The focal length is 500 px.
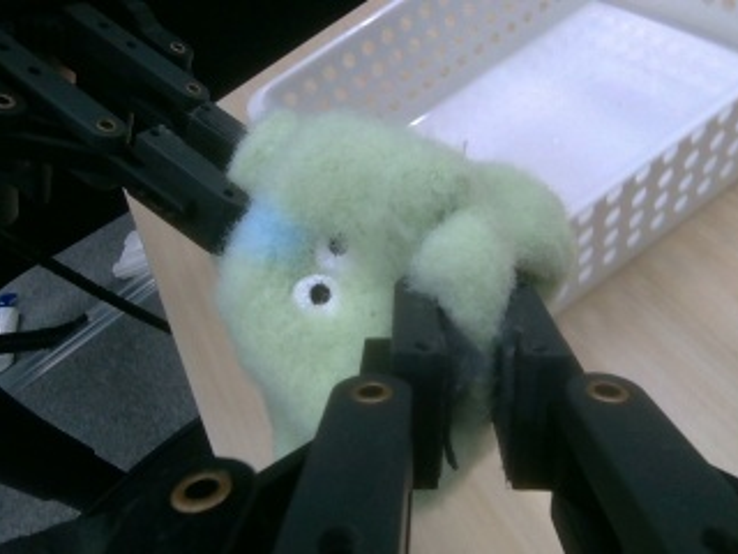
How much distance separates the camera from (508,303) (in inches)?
3.44

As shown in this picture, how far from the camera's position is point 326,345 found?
9.9 centimetres

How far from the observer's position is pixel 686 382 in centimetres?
21.0

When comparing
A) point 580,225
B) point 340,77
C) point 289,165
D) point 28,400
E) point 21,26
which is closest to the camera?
point 289,165

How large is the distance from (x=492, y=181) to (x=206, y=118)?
0.108 m

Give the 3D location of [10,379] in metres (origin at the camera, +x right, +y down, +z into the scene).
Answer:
(-0.940, 0.270, 1.398)

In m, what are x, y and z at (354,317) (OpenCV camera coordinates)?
(-0.003, 0.008, 0.098)

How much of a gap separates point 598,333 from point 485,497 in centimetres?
9.5

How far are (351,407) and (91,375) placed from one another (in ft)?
4.654

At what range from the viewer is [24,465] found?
48.4 centimetres

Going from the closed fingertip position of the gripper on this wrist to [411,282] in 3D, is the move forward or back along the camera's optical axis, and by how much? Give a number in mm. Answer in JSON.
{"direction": "back", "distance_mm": 19}

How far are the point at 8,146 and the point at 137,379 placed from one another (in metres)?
1.208

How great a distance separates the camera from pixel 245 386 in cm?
30.4

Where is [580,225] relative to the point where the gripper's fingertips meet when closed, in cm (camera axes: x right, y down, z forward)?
(6.4, -2.7, 7.9)

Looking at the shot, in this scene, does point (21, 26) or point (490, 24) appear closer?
point (21, 26)

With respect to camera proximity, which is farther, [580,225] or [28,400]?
[28,400]

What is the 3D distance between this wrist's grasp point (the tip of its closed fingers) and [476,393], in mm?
29

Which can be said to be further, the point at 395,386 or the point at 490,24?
the point at 490,24

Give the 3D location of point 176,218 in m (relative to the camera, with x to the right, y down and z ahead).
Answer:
(-0.054, -0.017, 0.147)

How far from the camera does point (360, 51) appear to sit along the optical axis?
32.3cm

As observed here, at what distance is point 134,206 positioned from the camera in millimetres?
456

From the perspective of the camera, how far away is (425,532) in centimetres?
22.2

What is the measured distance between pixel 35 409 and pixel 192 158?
1435mm

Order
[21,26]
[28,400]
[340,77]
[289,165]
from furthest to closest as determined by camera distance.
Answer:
1. [28,400]
2. [340,77]
3. [21,26]
4. [289,165]

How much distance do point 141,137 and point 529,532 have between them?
0.672 feet

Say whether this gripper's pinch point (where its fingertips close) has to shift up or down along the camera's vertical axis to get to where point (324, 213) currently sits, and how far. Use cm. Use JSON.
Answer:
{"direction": "up", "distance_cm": 2.0}

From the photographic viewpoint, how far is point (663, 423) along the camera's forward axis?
0.058m
